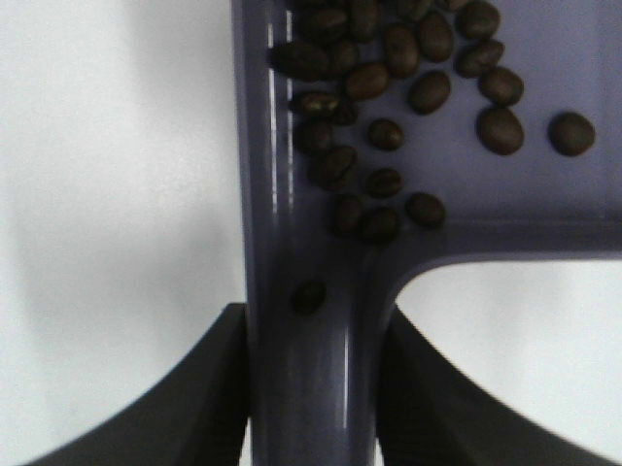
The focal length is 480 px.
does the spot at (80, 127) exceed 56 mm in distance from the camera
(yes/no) yes
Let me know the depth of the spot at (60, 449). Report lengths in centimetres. about 6.3 cm
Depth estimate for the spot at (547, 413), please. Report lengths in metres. about 0.176 m
